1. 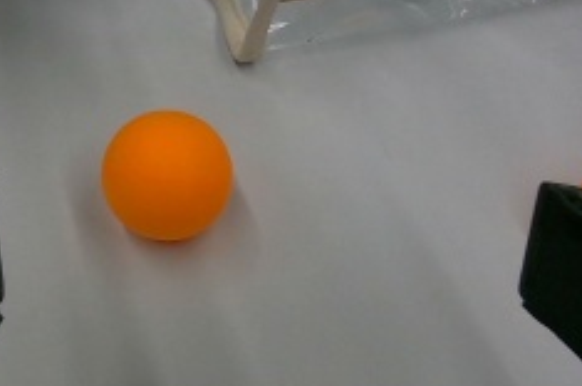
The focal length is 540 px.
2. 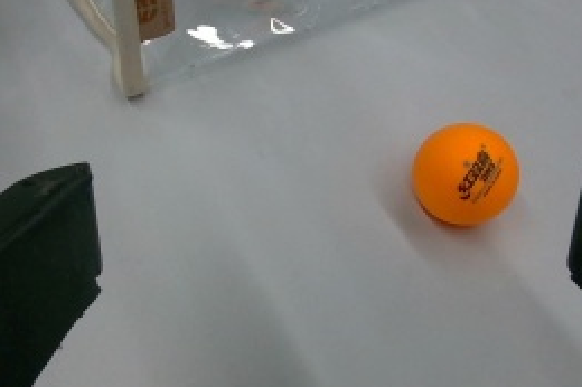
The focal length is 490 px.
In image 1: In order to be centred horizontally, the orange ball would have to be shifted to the right.
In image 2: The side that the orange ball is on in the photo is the right.
